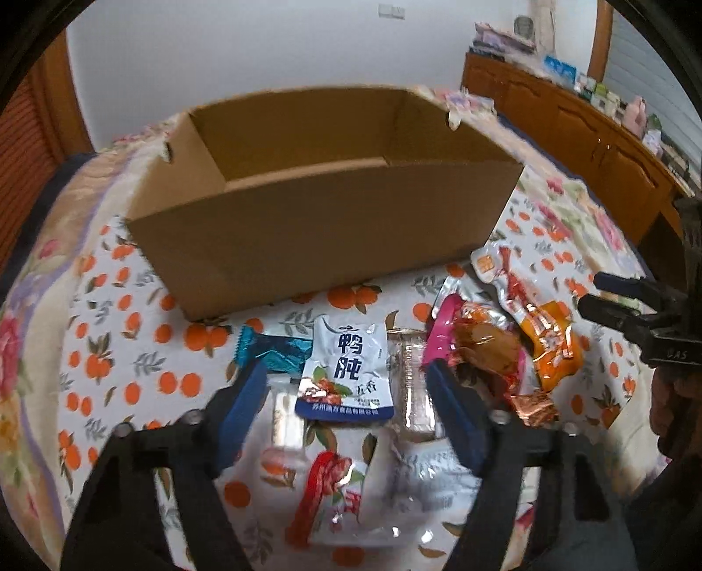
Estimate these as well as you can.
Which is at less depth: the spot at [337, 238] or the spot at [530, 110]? The spot at [337, 238].
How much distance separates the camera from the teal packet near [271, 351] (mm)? 191 millimeters.
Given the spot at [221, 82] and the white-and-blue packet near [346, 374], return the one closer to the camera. The white-and-blue packet near [346, 374].
